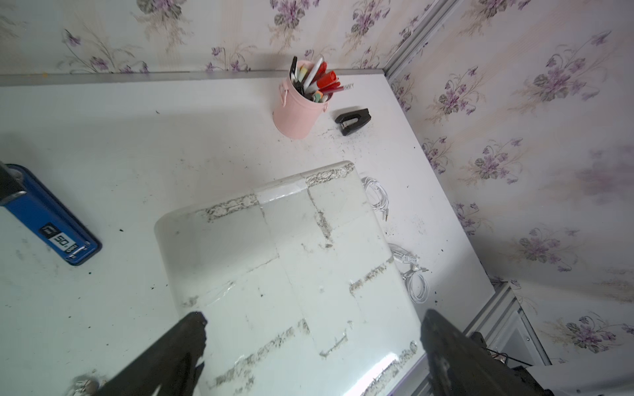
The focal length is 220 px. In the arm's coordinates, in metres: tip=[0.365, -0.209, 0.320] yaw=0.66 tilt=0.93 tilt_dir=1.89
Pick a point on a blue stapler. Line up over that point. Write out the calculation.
Blue stapler: at (56, 234)
Spot straight below the gripper: (267, 309)
Error right in the picture ~ -0.217 m
Error up in the picture ~ 0.072 m
Picture right, in the arm's axes = (cos(yaw), sin(yaw)) = (cos(0.66), sin(0.66)) = (0.790, 0.613)
Picture up, in the arm's axes = (-sin(yaw), cos(yaw)) = (-0.613, 0.790)
Move = error right * picture right + error up * picture up = -0.217 * (0.790, 0.613) + 0.072 * (-0.613, 0.790) = (-0.216, -0.076) m
Goal = tip + move = (0.365, -0.209) + (-0.216, -0.076) = (0.149, -0.285) m
Length of the move = sqrt((-0.216)**2 + (-0.076)**2) = 0.229 m
Lined up to begin with (within 0.02 m)? 0.229 >= 0.02, so no
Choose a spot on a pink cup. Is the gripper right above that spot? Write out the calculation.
Pink cup: at (296, 113)
Spot straight below the gripper: (267, 309)
Error right in the picture ~ 0.069 m
Error up in the picture ~ 0.315 m
Picture right, in the arm's axes = (cos(yaw), sin(yaw)) = (cos(0.66), sin(0.66)) = (0.790, 0.613)
Picture up, in the arm's axes = (-sin(yaw), cos(yaw)) = (-0.613, 0.790)
Move = error right * picture right + error up * picture up = 0.069 * (0.790, 0.613) + 0.315 * (-0.613, 0.790) = (-0.139, 0.291) m
Goal = tip + move = (0.365, -0.209) + (-0.139, 0.291) = (0.226, 0.082) m
Length of the move = sqrt((-0.139)**2 + 0.291**2) = 0.322 m
Lined up (within 0.02 m)? 0.322 >= 0.02, so no
